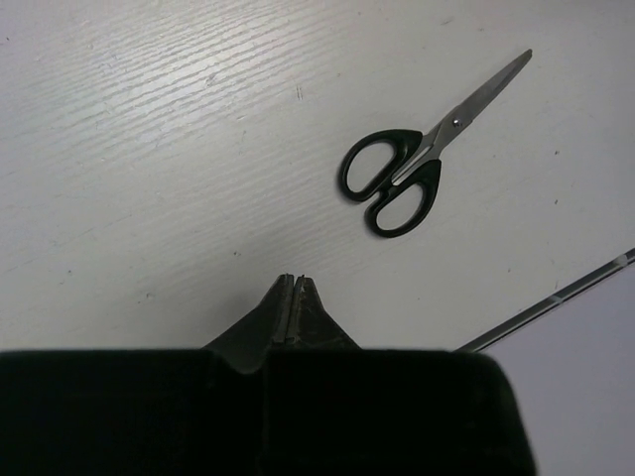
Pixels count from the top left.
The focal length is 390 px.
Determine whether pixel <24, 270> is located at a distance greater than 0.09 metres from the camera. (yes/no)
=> yes
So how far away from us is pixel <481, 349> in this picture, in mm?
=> 283 millimetres
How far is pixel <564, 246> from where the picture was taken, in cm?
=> 28.8 centimetres
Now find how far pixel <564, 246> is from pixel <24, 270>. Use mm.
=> 350 millimetres
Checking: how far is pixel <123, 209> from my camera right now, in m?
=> 0.209 metres
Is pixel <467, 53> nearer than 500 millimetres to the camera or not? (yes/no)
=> yes
